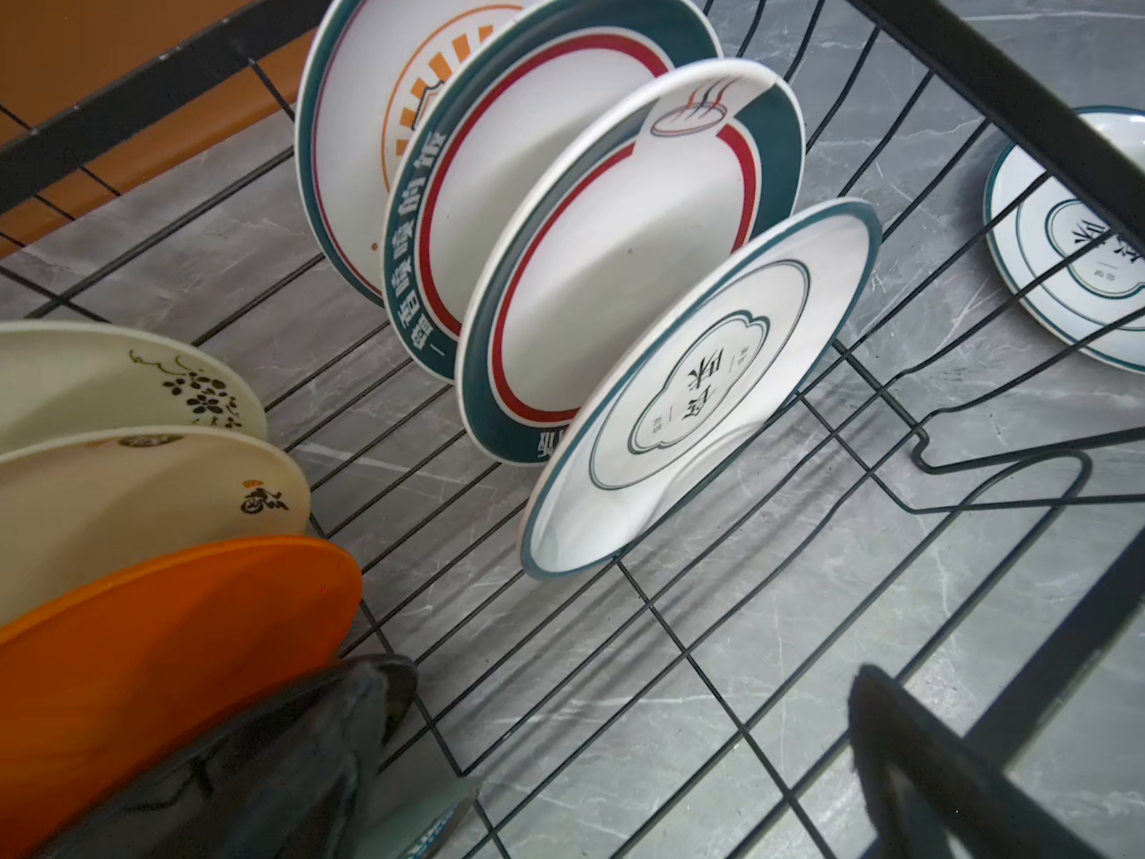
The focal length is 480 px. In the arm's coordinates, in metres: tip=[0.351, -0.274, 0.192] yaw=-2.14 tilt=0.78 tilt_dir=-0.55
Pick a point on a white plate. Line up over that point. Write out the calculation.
White plate: pixel (575, 55)
Spot straight below the gripper: (619, 630)
Error right in the picture ≈ -0.012 m
Error up in the picture ≈ 0.184 m
Picture right, in the arm's axes = (cos(yaw), sin(yaw)) = (cos(-2.14), sin(-2.14)) = (-0.539, -0.842)
Picture up, in the arm's axes = (-sin(yaw), cos(yaw)) = (0.842, -0.539)
Move = error right × picture right + error up × picture up = -0.012 × (-0.539, -0.842) + 0.184 × (0.842, -0.539) = (0.161, -0.089) m
Goal = tip + move = (0.351, -0.274) + (0.161, -0.089) = (0.512, -0.363) m
Length of the move = √(0.161² + (-0.089)²) = 0.184 m
Lined up already (within 0.02 m)? 0.184 ≥ 0.02, so no
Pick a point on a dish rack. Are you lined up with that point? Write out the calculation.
Dish rack: pixel (919, 437)
Spot straight below the gripper: (619, 630)
Error right in the picture ≈ 0.169 m
Error up in the picture ≈ 0.094 m
Picture right, in the arm's axes = (cos(yaw), sin(yaw)) = (cos(-2.14), sin(-2.14)) = (-0.539, -0.842)
Picture up, in the arm's axes = (-sin(yaw), cos(yaw)) = (0.842, -0.539)
Move = error right × picture right + error up × picture up = 0.169 × (-0.539, -0.842) + 0.094 × (0.842, -0.539) = (-0.012, -0.193) m
Goal = tip + move = (0.351, -0.274) + (-0.012, -0.193) = (0.339, -0.467) m
Length of the move = √((-0.012)² + (-0.193)²) = 0.193 m
Lined up (within 0.02 m)? 0.193 ≥ 0.02, so no
